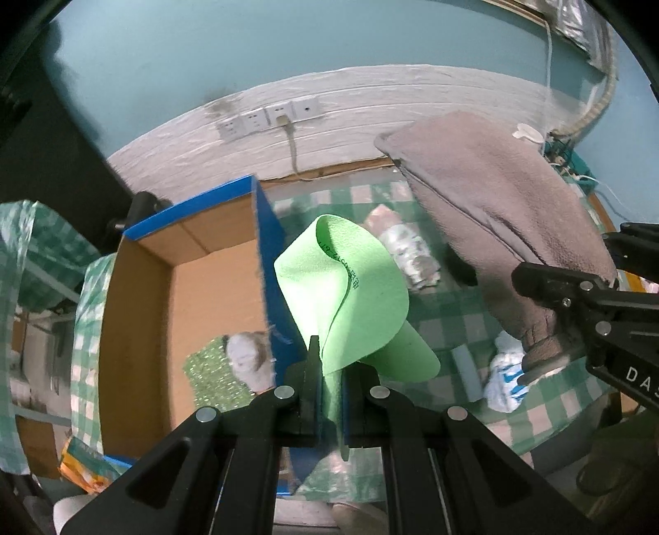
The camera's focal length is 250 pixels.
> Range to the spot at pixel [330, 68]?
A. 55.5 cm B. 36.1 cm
A. 55.5 cm
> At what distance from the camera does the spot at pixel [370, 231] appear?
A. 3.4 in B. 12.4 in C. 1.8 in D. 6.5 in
B. 12.4 in
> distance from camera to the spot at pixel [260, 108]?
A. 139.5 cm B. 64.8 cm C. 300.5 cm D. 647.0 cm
B. 64.8 cm
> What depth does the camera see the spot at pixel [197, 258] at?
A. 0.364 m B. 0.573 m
A. 0.364 m
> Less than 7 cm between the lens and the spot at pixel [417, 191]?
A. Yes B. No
B. No
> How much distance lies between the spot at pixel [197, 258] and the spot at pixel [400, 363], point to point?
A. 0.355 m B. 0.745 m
A. 0.355 m
